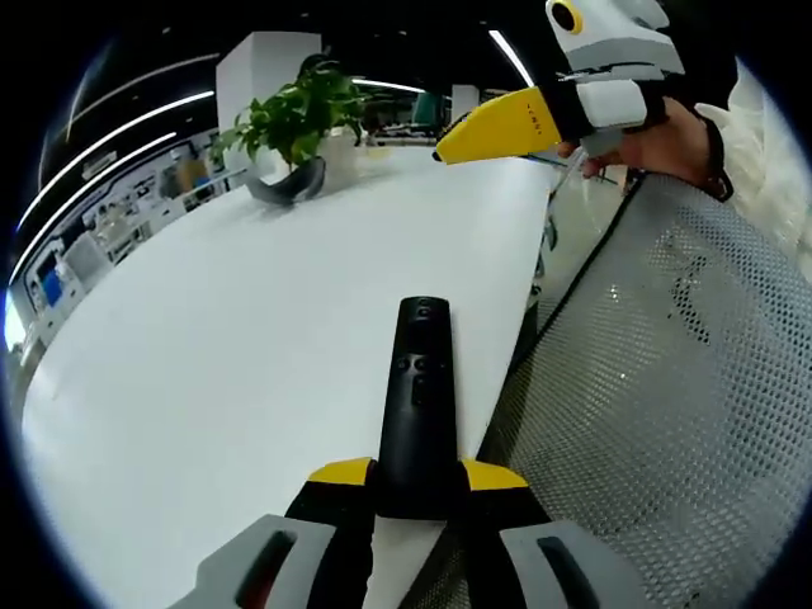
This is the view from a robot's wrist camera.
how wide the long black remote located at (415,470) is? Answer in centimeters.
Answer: 3.2cm
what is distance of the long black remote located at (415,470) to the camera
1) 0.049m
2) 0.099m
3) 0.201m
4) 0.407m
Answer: 2)
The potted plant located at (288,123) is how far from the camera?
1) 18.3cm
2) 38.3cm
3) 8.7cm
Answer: 2)
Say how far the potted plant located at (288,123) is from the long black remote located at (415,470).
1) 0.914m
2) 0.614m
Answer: 2)
